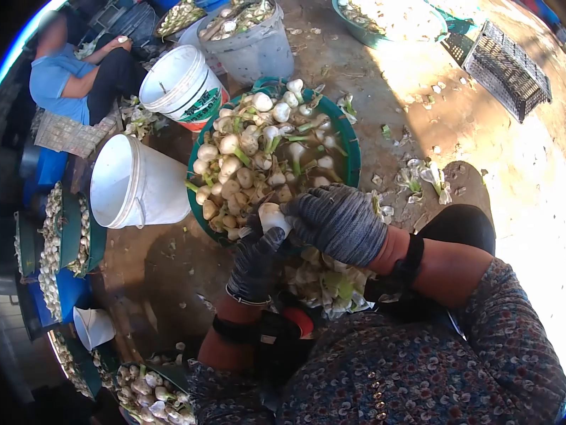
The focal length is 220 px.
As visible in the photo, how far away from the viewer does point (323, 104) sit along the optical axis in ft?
1.911

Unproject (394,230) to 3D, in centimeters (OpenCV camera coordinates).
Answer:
(14.0, 2.2, 25.0)

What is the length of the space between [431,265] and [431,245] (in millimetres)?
28

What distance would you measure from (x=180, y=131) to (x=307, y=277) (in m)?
0.853

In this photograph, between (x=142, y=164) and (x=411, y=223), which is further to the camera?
(x=411, y=223)

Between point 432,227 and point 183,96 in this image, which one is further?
point 183,96

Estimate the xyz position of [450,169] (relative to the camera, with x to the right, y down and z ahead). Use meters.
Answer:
(0.598, -0.161, 0.602)

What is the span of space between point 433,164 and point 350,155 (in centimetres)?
35.0

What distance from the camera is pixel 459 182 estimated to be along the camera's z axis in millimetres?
589

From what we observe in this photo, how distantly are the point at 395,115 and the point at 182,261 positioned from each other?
1031 mm

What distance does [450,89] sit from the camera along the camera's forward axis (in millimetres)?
615

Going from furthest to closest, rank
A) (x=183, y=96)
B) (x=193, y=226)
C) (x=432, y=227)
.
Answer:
1. (x=193, y=226)
2. (x=183, y=96)
3. (x=432, y=227)

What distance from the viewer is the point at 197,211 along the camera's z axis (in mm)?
648

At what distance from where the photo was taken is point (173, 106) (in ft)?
2.087

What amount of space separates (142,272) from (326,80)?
1.243 metres

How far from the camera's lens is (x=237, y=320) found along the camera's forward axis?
29.0cm

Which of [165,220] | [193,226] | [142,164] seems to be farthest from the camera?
[193,226]

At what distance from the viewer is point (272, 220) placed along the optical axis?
0.286 meters

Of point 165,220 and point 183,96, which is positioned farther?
point 165,220

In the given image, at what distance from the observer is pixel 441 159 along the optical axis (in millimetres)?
618

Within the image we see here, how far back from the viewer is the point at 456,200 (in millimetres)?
581

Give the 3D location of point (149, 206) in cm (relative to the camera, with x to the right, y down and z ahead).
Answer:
(-43.5, -2.1, 61.2)

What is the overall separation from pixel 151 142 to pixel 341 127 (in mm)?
948
